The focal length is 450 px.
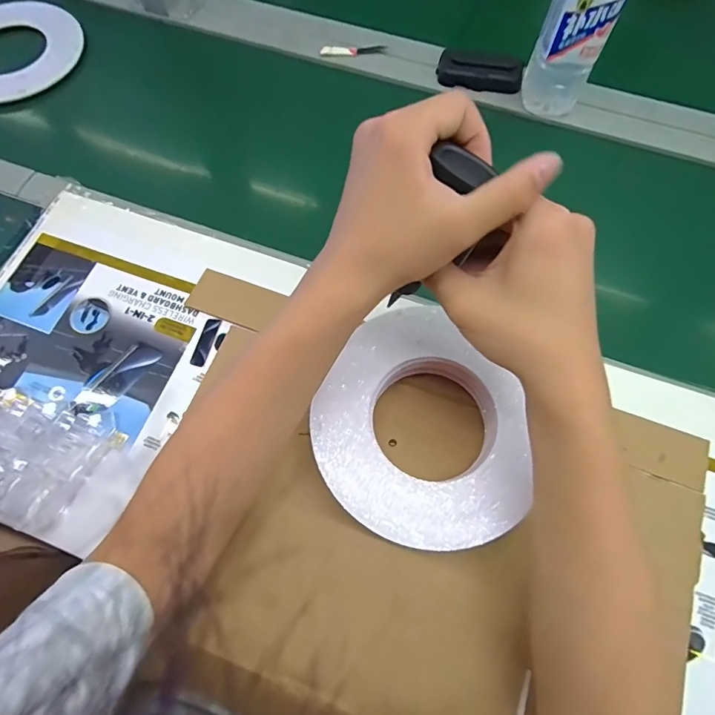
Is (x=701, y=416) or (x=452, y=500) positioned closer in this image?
(x=452, y=500)

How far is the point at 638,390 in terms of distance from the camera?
0.44m

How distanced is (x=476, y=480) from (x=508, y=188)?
8.38 inches

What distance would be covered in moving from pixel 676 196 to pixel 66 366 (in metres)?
0.74

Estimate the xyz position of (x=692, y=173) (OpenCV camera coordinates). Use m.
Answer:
(0.414, -0.228, 0.550)

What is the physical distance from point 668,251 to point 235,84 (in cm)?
81.6

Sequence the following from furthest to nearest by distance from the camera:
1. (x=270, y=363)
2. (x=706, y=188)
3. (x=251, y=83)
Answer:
1. (x=251, y=83)
2. (x=706, y=188)
3. (x=270, y=363)

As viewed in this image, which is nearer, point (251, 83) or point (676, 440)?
point (676, 440)

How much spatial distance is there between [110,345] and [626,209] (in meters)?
0.67

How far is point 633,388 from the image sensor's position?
1.465 ft

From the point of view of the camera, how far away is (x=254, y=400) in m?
0.30

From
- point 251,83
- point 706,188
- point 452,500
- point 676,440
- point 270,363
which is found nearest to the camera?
point 270,363

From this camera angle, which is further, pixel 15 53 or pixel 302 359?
pixel 15 53

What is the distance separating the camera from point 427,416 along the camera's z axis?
1.384 ft

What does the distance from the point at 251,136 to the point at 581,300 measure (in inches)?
37.82

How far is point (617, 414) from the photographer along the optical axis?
1.361 feet

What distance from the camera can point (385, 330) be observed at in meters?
0.38

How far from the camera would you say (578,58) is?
49.2cm

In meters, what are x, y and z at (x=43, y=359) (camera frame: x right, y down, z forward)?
(-0.312, 0.002, 0.442)

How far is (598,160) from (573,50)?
15.4cm

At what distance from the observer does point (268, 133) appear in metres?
1.00

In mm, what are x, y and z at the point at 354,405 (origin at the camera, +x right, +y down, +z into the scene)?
(-3, 39, 362)

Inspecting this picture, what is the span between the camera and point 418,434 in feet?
1.36
